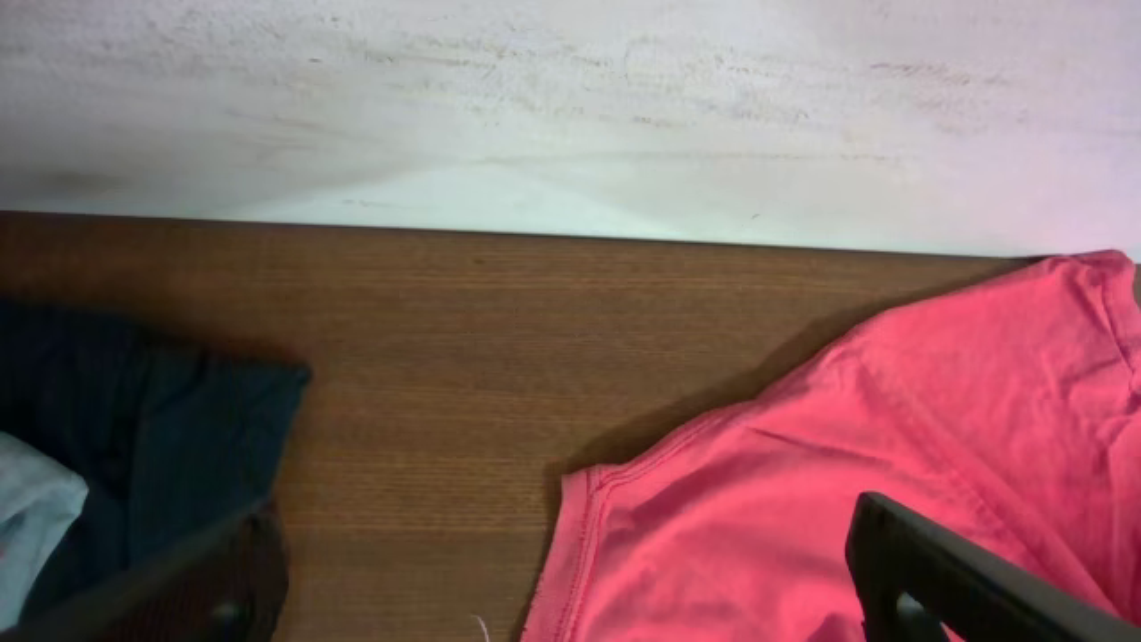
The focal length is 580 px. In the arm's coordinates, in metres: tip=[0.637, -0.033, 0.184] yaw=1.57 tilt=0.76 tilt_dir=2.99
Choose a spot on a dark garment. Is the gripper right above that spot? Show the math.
Dark garment: pixel (161, 418)
Spot straight below the gripper: (511, 507)
Gap right in the image ≈ -0.136 m
Gap up in the image ≈ 0.031 m
Image right, in the arm's axes = (cos(yaw), sin(yaw)) = (cos(1.57), sin(1.57)) = (0.001, 1.000)
Image up, in the arm's axes = (-sin(yaw), cos(yaw)) = (-1.000, 0.001)
Move = gap right · image right + gap up · image up = -0.136 · (0.001, 1.000) + 0.031 · (-1.000, 0.001) = (-0.031, -0.136) m
Goal = tip + move = (0.637, -0.033) + (-0.031, -0.136) = (0.606, -0.169) m
Length of the move = √((-0.031)² + (-0.136)²) = 0.139 m
Lined up (within 0.02 m)? 0.139 ≥ 0.02, so no
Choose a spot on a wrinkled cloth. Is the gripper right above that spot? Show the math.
Wrinkled cloth: pixel (41, 487)
Spot straight below the gripper: (511, 507)
Gap right in the image ≈ -0.163 m
Gap up in the image ≈ 0.005 m
Image right, in the arm's axes = (cos(yaw), sin(yaw)) = (cos(1.57), sin(1.57)) = (0.001, 1.000)
Image up, in the arm's axes = (-sin(yaw), cos(yaw)) = (-1.000, 0.001)
Move = gap right · image right + gap up · image up = -0.163 · (0.001, 1.000) + 0.005 · (-1.000, 0.001) = (-0.005, -0.163) m
Goal = tip + move = (0.637, -0.033) + (-0.005, -0.163) = (0.632, -0.196) m
Length of the move = √((-0.005)² + (-0.163)²) = 0.163 m
Lined up (within 0.02 m)? 0.163 ≥ 0.02, so no
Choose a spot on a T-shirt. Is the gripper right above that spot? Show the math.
T-shirt: pixel (960, 411)
Spot straight below the gripper: (511, 507)
Gap right in the image ≈ 0.243 m
Gap up in the image ≈ 0.052 m
Image right, in the arm's axes = (cos(yaw), sin(yaw)) = (cos(1.57), sin(1.57)) = (0.001, 1.000)
Image up, in the arm's axes = (-sin(yaw), cos(yaw)) = (-1.000, 0.001)
Move = gap right · image right + gap up · image up = 0.243 · (0.001, 1.000) + 0.052 · (-1.000, 0.001) = (-0.052, 0.243) m
Goal = tip + move = (0.637, -0.033) + (-0.052, 0.243) = (0.585, 0.210) m
Length of the move = √((-0.052)² + 0.243²) = 0.249 m
Lined up (within 0.02 m)? 0.249 ≥ 0.02, so no
